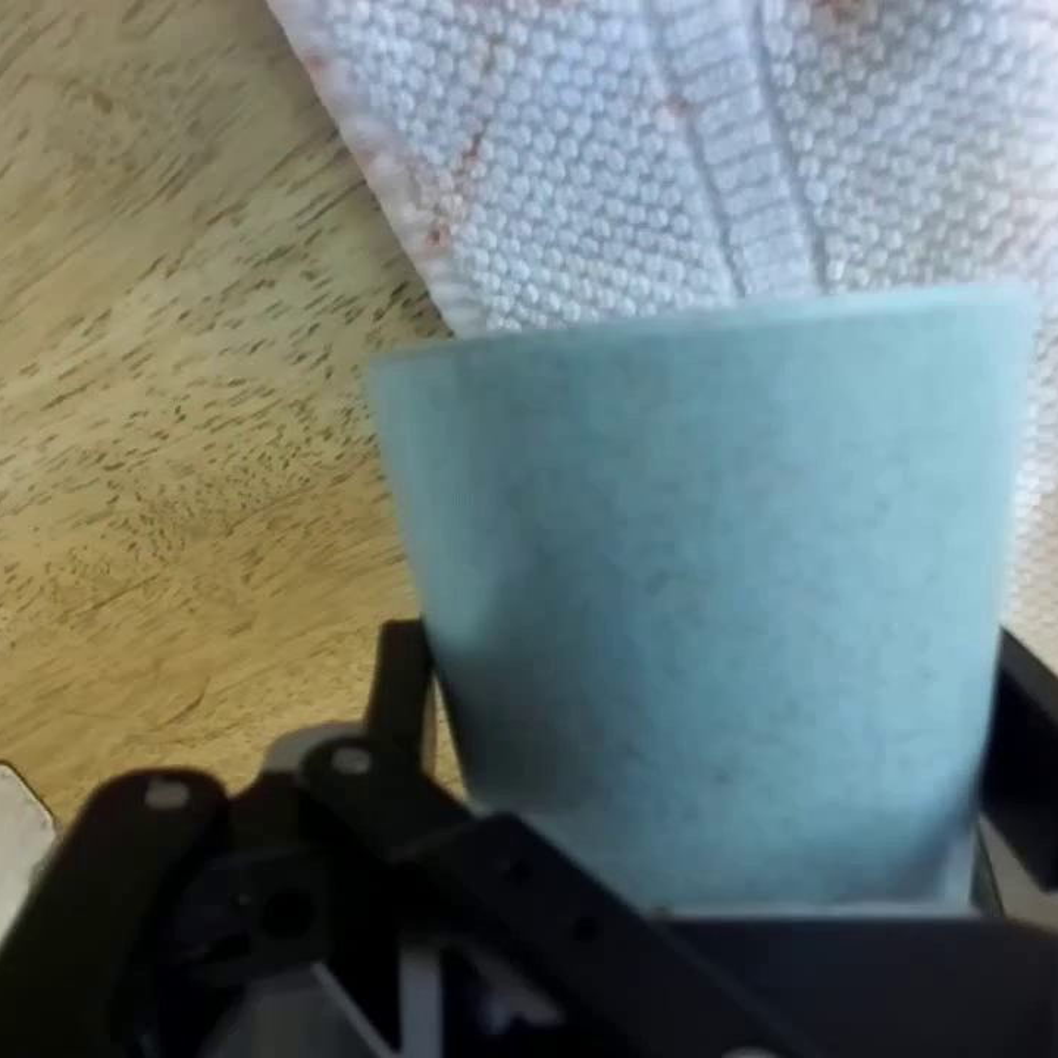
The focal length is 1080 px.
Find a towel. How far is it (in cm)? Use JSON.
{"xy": [639, 156], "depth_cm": 20.5}
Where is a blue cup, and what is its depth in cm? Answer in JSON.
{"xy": [698, 487], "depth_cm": 11.2}
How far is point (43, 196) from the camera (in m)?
0.227
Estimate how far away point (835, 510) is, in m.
0.113
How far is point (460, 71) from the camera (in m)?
0.197
